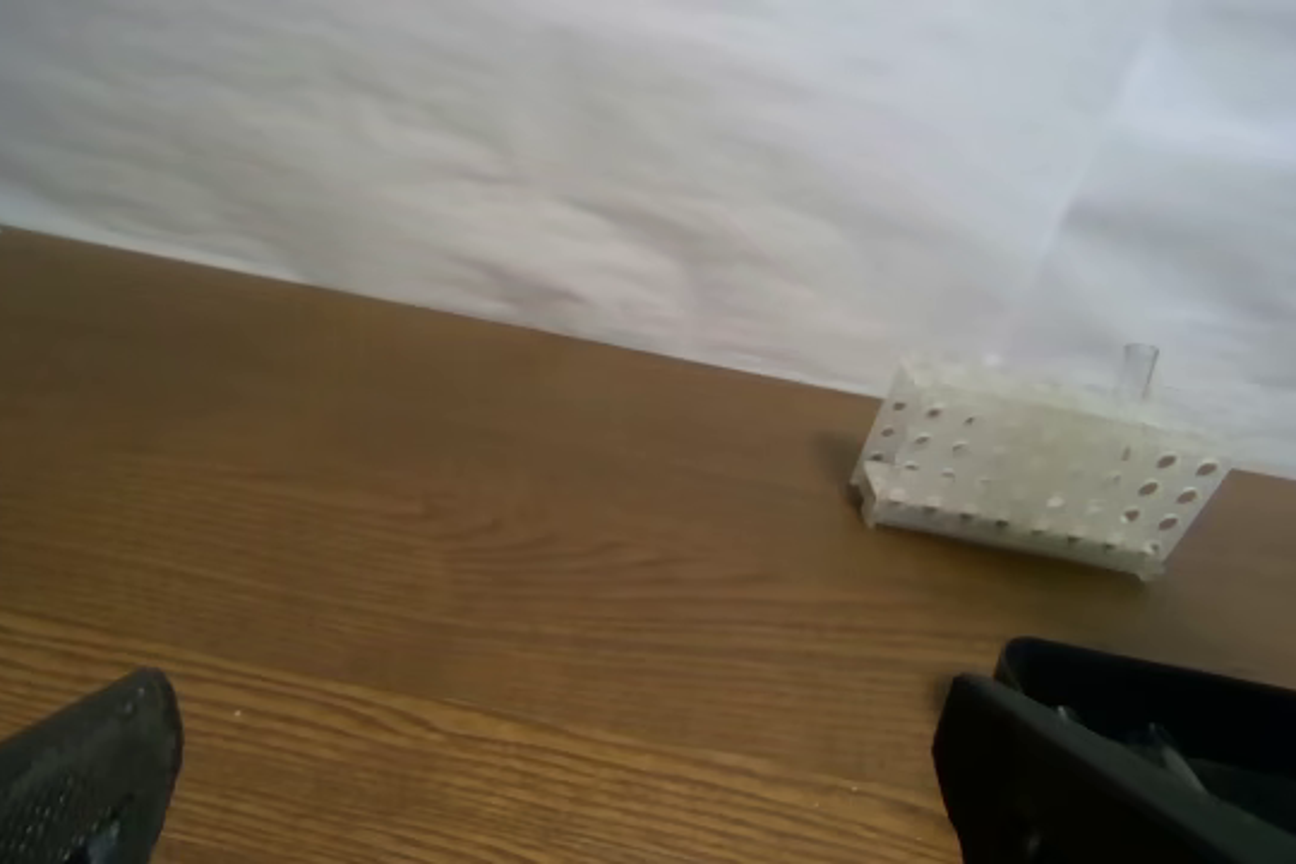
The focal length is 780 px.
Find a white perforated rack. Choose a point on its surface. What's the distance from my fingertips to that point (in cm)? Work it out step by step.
Where the fingertips would meet: at (554, 722), depth ≈ 9.6 cm
White perforated rack: at (1035, 466), depth ≈ 45.2 cm
Forward = object depth - fingertip depth = 45.2 - 9.6 = 35.6 cm
Right of the fingertips ≈ 28.3 cm
Down from the fingertips ≈ -1.7 cm
Straight-line distance = √(forward² + right² + down²) = √(35.6² + 28.3² + (-1.7)²) = 45.5 cm
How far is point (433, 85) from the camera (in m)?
0.549
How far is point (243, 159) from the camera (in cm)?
59.2
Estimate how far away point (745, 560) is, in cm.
42.6
